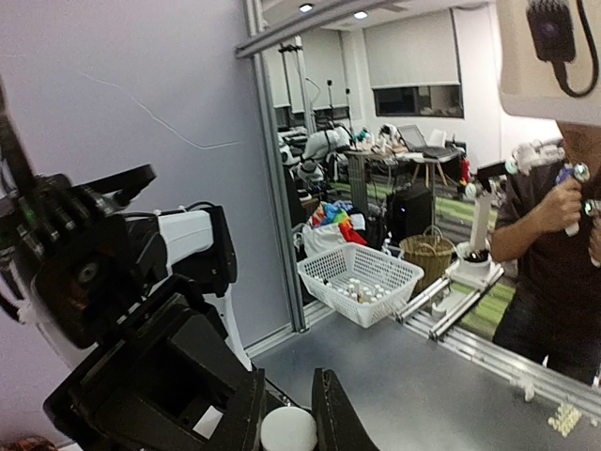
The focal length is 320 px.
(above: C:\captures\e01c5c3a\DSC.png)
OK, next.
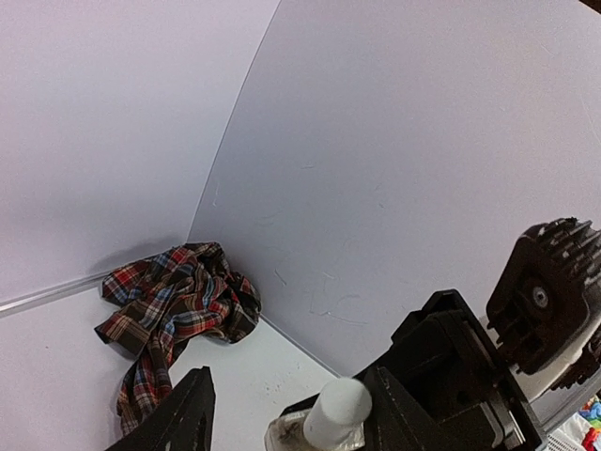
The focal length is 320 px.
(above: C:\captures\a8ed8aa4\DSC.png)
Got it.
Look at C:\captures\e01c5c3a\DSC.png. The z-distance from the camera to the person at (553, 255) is 0.67m.
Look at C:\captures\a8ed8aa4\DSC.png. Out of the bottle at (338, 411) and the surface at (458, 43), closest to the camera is the bottle at (338, 411).
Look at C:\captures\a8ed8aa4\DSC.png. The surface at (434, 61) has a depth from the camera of 0.50m.
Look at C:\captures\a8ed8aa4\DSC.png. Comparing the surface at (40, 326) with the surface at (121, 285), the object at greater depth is the surface at (121, 285).
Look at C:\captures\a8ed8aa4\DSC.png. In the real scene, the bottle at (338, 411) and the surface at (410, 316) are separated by 0.10m, point to point.
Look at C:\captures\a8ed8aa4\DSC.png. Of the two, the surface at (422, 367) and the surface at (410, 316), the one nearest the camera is the surface at (422, 367).
